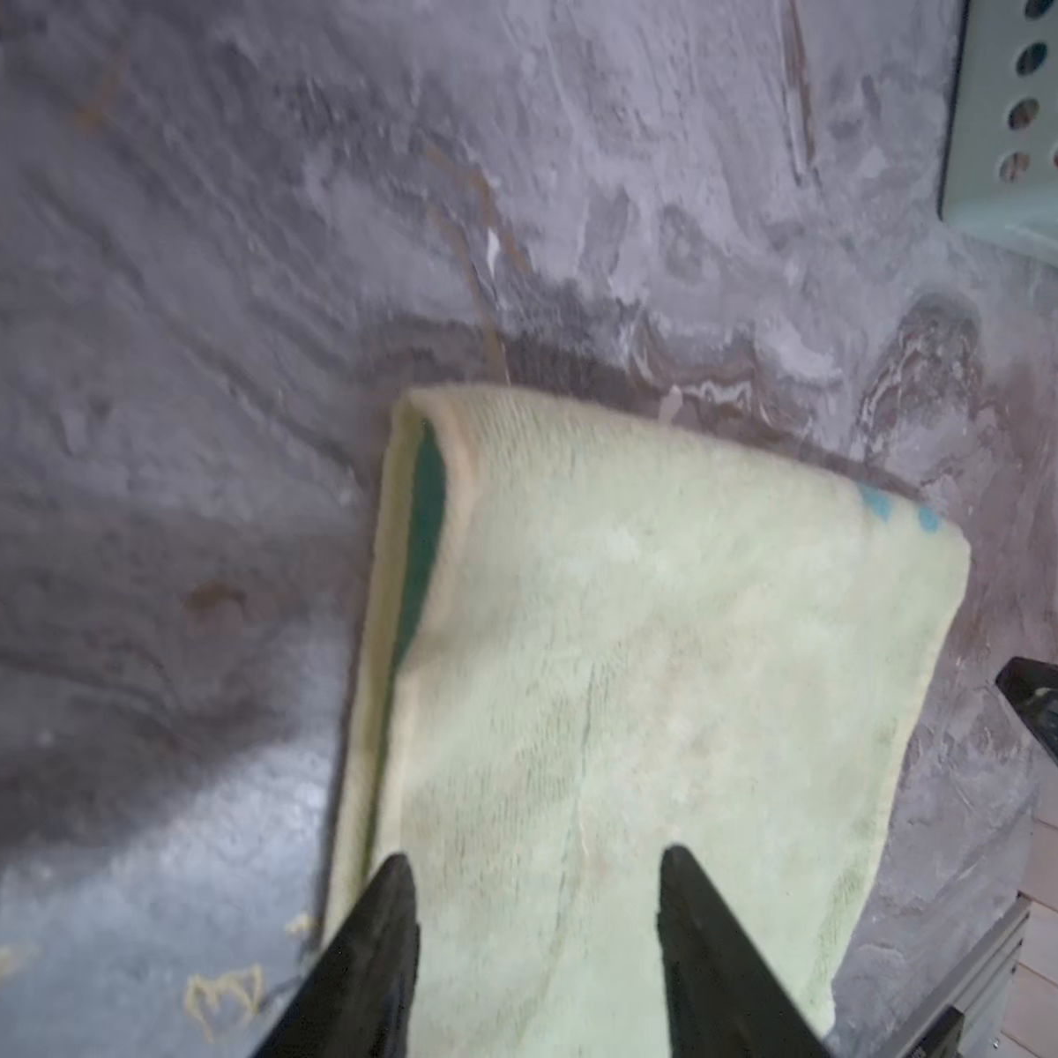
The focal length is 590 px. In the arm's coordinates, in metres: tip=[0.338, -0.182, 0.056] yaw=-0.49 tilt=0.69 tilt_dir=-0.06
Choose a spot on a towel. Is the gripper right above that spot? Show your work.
Towel: at (656, 614)
Spot straight below the gripper: (428, 782)
Error right in the picture ≈ 0.064 m
Error up in the picture ≈ 0.022 m
Picture right, in the arm's axes = (cos(yaw), sin(yaw)) = (cos(-0.49), sin(-0.49)) = (0.882, -0.471)
Picture up, in the arm's axes = (-sin(yaw), cos(yaw)) = (0.471, 0.882)
Move = error right × picture right + error up × picture up = 0.064 × (0.882, -0.471) + 0.022 × (0.471, 0.882) = (0.067, -0.011) m
New position = tip + move = (0.338, -0.182) + (0.067, -0.011) = (0.405, -0.193) m
Distance to move = √(0.067² + (-0.011)²) = 0.068 m
Lined up (within 0.02 m)? 0.068 ≥ 0.02, so no
